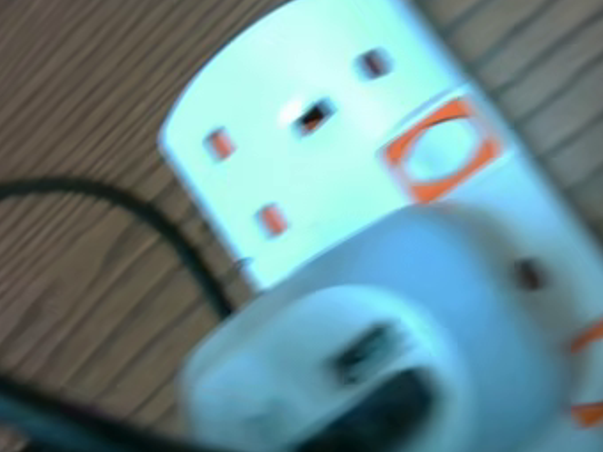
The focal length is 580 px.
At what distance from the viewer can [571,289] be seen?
0.106 meters

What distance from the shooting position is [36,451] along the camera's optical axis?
8.2 centimetres

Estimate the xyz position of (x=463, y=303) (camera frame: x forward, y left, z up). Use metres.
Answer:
(0.082, -0.024, -0.011)

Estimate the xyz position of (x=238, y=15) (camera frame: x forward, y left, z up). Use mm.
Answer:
(165, 16, 58)

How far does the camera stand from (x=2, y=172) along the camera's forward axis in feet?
0.688

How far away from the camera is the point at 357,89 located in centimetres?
12.2

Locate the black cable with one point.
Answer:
(45, 410)

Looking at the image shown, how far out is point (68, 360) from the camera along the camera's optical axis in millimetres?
201

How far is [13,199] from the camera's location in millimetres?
208

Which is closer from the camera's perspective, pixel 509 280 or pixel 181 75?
pixel 509 280

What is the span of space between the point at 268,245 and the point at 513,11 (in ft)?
0.259

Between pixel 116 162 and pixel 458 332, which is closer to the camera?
pixel 458 332

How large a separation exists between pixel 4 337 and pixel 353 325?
6.59 inches

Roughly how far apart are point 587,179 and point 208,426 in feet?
0.313

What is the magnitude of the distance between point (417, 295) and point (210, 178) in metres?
0.072

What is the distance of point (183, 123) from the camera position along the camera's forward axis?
0.143 meters

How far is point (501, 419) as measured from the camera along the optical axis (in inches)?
3.18

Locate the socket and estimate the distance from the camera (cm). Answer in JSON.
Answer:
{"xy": [313, 91], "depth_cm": 12.7}

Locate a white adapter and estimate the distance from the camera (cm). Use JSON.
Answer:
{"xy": [364, 366], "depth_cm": 8.8}

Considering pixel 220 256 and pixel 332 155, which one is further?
pixel 220 256
